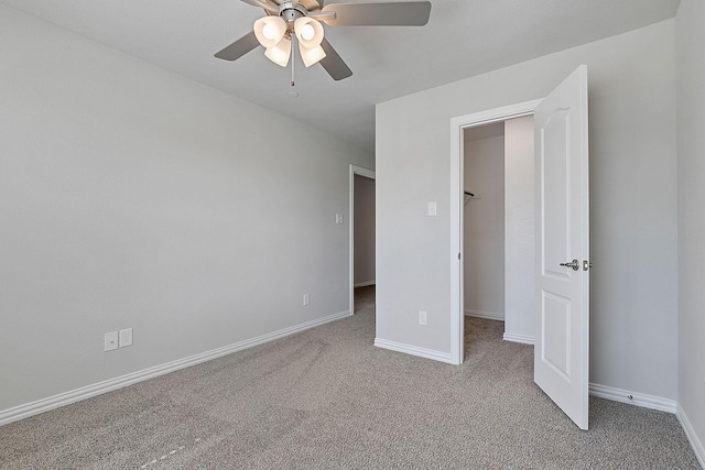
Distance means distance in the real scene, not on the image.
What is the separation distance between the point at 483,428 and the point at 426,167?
79.3 inches

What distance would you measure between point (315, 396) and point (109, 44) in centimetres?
274

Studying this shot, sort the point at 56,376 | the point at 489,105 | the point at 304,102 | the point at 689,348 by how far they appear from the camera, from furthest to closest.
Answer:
the point at 304,102 > the point at 489,105 > the point at 56,376 > the point at 689,348

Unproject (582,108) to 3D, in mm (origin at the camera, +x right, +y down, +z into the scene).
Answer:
(1241, -685, 1818)

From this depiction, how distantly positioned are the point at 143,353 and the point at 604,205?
3.36 meters

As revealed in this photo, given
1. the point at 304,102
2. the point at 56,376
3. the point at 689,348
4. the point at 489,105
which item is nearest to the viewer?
the point at 689,348

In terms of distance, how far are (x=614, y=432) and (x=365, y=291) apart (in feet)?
15.6

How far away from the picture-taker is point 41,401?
6.62 feet

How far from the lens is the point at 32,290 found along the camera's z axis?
1999mm

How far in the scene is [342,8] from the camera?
152 centimetres

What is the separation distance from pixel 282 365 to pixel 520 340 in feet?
7.68

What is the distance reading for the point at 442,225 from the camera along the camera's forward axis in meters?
2.89

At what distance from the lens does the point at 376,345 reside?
10.7 ft

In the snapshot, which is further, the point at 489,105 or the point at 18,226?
the point at 489,105

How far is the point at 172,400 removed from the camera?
85.3 inches

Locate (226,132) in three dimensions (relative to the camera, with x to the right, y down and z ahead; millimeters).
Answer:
(-1149, -933, 3064)

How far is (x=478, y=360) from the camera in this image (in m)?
2.85

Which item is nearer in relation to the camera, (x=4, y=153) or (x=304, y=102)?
(x=4, y=153)

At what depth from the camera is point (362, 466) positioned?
60.0 inches

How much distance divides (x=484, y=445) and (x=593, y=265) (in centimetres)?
136

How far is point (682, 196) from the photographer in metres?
1.86

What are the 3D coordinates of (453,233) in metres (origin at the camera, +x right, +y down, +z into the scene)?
(0.84, -0.01, 2.82)

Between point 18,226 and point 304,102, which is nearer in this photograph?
point 18,226
